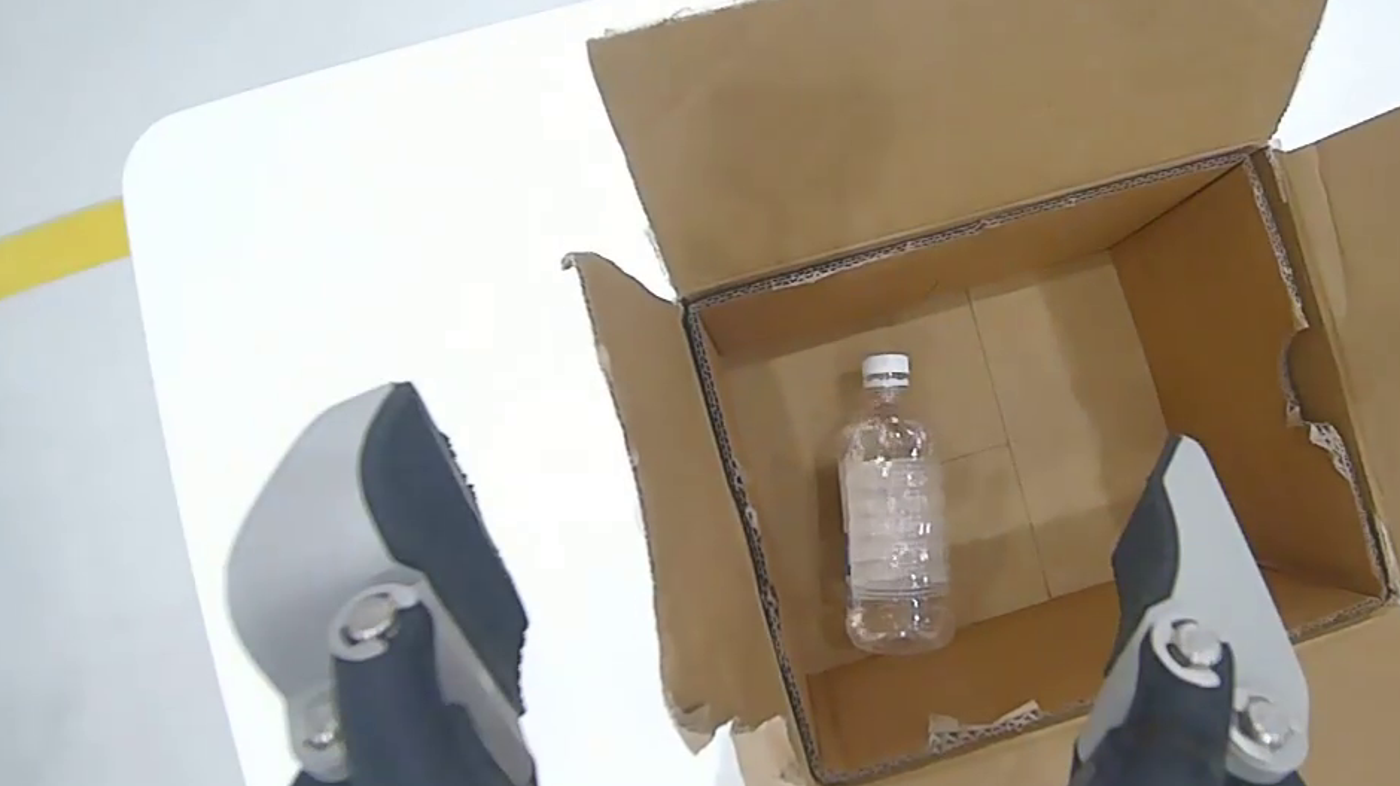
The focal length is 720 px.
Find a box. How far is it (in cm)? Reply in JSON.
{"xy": [1216, 334], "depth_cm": 42.2}
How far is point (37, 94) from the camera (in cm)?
108.9
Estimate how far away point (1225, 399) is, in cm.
42.8
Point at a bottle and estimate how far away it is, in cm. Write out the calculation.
Position in the image: (894, 523)
Edge pixels: (886, 353), (900, 653)
Size in pixels = √((900 - 886)² + (653 - 353)²) = 300 px
Real size ≈ 18.4 cm
Depth = focal length × real size / size in pixels = 720 × 18.4 / 300 = 44.2 cm
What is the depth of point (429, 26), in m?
1.13
